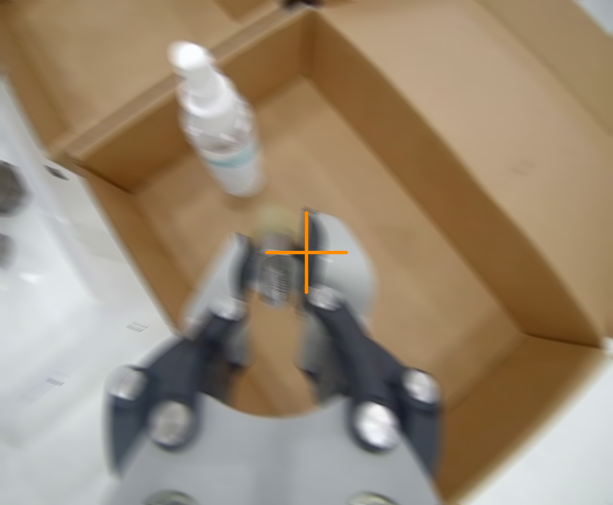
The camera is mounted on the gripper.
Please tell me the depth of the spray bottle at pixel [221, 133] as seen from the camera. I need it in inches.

The camera is 5.6 inches from the spray bottle at pixel [221, 133].

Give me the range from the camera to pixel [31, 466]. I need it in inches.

8.1 inches.

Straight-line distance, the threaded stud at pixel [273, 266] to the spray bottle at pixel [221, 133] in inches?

Looks like 3.3 inches.

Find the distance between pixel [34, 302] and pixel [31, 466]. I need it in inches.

Around 5.6 inches, point to point.

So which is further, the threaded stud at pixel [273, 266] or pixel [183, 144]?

Pixel [183, 144] lies farther out.

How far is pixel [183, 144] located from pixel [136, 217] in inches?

Just about 2.9 inches.

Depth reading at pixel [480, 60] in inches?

Looks like 8.7 inches.

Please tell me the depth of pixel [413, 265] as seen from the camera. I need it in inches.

Depth: 9.4 inches.

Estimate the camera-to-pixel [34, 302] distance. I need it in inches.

Its depth is about 8.7 inches.

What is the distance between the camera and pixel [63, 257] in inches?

Approximately 9.0 inches.

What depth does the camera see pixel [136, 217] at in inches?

About 8.4 inches from the camera.

